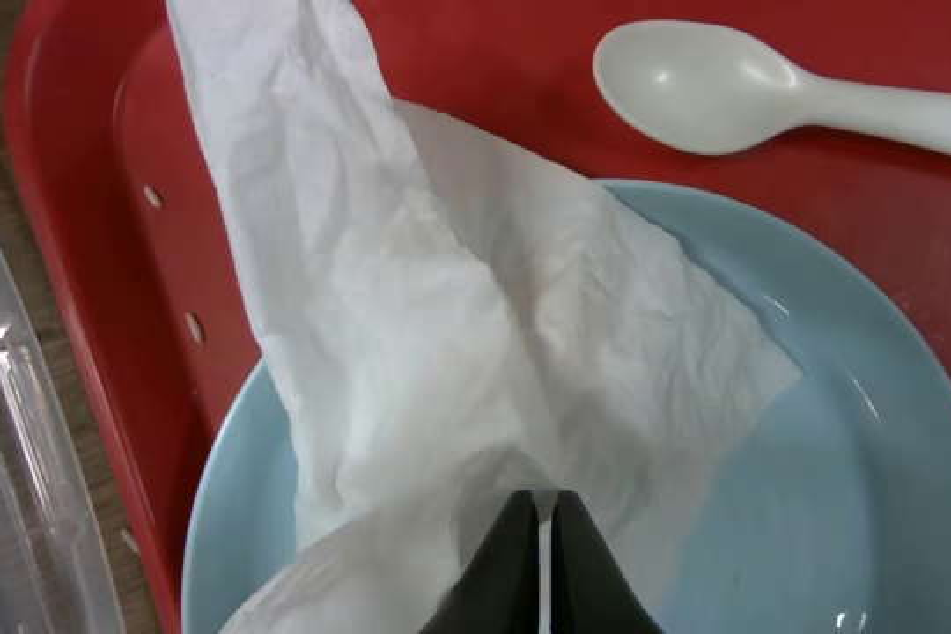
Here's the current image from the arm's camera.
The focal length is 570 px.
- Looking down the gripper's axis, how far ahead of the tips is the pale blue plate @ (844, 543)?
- Around 3.6 centimeters to go.
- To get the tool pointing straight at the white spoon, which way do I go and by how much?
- 3.9 centimeters to the right and 6.1 centimeters up, then it's aligned.
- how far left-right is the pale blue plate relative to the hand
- 7.7 centimeters to the right, approximately.
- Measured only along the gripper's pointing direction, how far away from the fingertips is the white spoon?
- Estimated 8.3 centimeters.
